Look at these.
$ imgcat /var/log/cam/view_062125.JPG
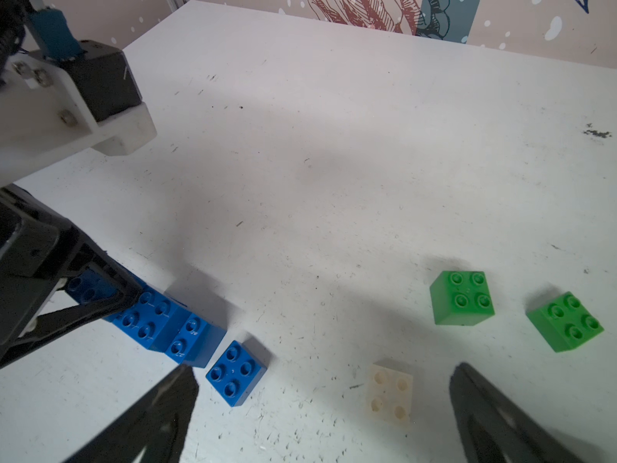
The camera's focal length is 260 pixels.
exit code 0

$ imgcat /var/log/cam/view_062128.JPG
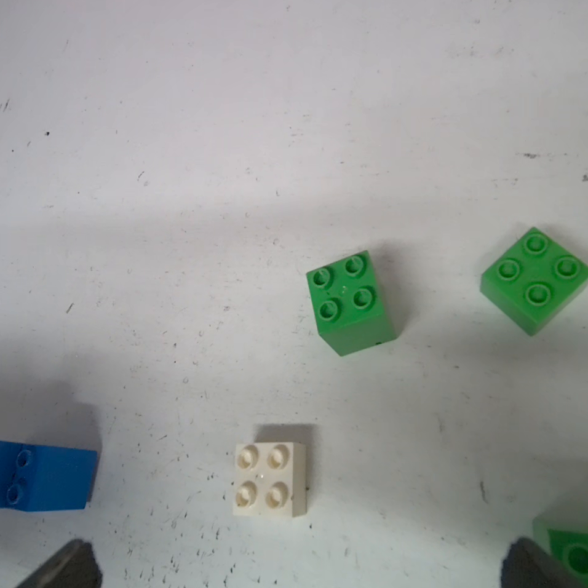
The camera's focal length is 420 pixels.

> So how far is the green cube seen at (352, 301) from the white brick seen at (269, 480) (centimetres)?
8.8 centimetres.
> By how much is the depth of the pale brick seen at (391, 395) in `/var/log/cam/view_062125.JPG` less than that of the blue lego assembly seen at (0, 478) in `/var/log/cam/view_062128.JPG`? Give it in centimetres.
3.3 centimetres.
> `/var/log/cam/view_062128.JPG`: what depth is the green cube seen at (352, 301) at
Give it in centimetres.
18.9 centimetres.
